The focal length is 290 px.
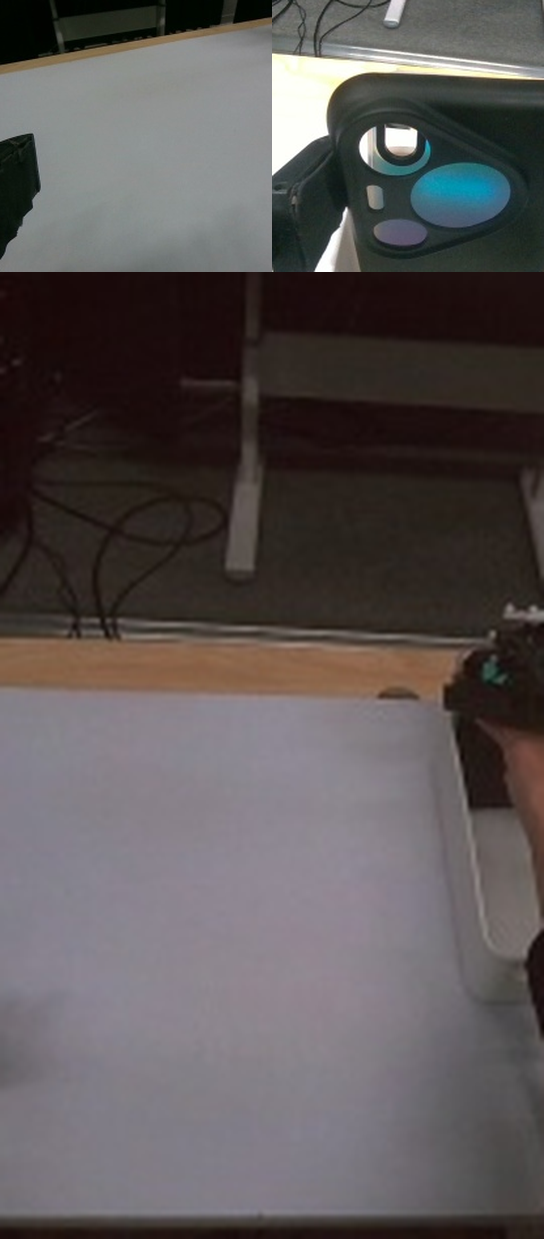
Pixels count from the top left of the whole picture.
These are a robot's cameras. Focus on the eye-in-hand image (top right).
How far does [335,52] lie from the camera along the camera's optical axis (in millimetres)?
1222

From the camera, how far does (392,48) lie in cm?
123.1

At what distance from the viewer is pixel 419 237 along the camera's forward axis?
0.089 m

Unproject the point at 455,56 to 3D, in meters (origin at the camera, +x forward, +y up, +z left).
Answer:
(1.201, 0.340, -0.207)

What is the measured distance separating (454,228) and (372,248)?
28 mm

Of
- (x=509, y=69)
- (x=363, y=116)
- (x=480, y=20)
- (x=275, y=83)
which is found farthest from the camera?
(x=480, y=20)

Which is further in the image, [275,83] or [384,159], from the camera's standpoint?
[275,83]

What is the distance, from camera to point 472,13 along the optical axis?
53.11 inches

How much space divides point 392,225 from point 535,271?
56 millimetres

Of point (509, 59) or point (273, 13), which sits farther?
point (273, 13)

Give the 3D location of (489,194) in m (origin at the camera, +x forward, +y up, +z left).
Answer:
(0.079, -0.017, -0.023)

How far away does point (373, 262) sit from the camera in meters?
0.097

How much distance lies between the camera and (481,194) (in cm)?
7.9

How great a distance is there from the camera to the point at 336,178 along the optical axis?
0.279ft

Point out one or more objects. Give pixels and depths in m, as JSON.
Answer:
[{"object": "black phone case", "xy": [487, 192], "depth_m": 0.079}]

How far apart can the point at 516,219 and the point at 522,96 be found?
0.039 metres

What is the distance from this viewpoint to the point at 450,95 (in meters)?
0.068

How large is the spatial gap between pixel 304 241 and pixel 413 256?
0.038 m
